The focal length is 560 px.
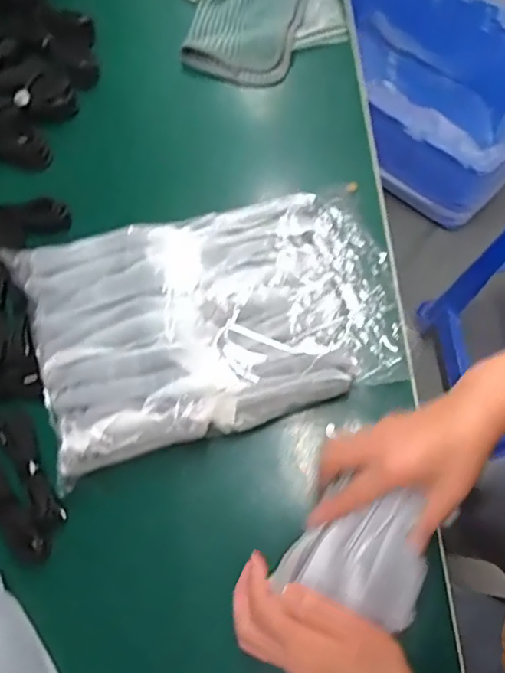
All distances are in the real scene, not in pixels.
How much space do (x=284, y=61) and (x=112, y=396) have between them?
42.7 centimetres

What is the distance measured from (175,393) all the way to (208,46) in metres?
0.404

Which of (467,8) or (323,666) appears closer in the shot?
(323,666)

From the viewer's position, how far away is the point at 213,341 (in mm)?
490

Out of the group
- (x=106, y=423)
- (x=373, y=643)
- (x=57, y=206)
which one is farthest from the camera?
(x=57, y=206)

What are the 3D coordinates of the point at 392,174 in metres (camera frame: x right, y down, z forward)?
(0.340, -0.372, 1.367)

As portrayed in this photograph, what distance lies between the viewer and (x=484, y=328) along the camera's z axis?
1.335 m

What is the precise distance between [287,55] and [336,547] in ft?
1.746

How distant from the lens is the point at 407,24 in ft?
4.953

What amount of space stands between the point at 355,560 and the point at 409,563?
1.58 inches

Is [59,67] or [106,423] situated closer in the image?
[106,423]

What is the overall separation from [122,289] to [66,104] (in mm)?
254

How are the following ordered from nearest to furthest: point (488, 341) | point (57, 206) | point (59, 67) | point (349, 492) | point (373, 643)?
point (373, 643), point (349, 492), point (57, 206), point (59, 67), point (488, 341)

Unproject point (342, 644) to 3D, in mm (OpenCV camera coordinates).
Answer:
(62, 212, 351)

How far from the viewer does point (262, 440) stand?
0.533 metres

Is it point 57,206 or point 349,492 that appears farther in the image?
point 57,206

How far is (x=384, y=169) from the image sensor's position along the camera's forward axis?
1.363m

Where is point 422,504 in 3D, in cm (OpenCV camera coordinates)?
(12.6, 12.5, 38.6)

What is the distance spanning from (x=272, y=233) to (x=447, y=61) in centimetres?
122.6

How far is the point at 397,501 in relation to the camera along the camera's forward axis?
0.389m

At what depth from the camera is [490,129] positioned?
151.6 centimetres

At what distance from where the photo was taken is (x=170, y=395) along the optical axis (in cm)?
46.3

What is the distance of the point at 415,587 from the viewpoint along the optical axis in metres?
0.377
